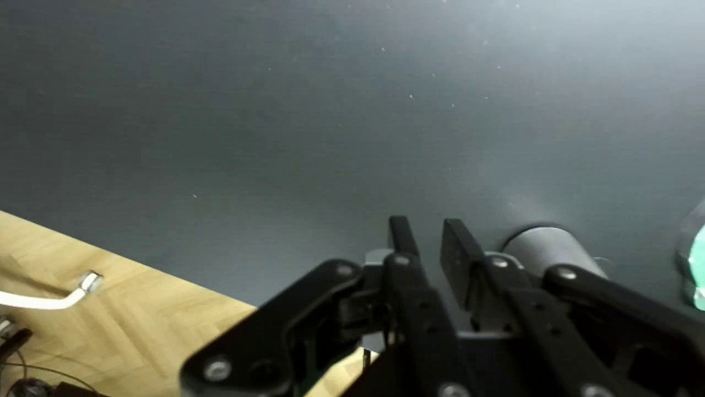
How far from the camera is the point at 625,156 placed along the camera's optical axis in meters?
0.43

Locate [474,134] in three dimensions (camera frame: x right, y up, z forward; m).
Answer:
(0.129, 0.071, 0.437)

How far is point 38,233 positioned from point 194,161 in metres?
1.33

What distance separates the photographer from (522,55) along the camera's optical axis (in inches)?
15.86

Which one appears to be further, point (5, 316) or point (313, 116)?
point (5, 316)

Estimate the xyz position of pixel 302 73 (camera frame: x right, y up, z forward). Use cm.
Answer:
(-5.6, 13.4, 42.6)

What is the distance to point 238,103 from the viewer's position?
1.452 feet

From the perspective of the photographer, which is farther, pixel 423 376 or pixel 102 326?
pixel 102 326

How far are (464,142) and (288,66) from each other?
204mm

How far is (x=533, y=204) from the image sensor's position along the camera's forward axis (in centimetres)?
46.4

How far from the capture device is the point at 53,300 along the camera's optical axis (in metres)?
1.43

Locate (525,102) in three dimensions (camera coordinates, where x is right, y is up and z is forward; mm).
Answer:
(177, 102, 420)

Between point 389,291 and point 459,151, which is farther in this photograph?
point 459,151

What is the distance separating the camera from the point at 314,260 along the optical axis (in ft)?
1.69

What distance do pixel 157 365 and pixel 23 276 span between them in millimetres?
592

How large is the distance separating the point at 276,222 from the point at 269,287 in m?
0.10

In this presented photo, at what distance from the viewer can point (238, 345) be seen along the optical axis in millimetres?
89

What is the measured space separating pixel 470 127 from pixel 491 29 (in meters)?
0.10

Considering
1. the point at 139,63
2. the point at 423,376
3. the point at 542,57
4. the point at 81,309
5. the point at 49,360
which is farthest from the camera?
the point at 49,360

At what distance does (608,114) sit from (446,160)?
0.554 ft

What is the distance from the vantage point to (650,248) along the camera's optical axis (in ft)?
1.56

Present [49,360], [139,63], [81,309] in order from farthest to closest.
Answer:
[49,360] > [81,309] > [139,63]

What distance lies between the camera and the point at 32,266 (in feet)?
4.86
